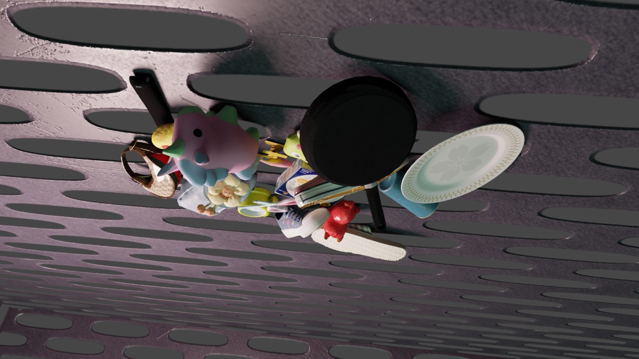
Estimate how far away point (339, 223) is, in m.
1.08
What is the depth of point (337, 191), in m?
0.87
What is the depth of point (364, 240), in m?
1.26
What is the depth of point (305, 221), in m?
1.09
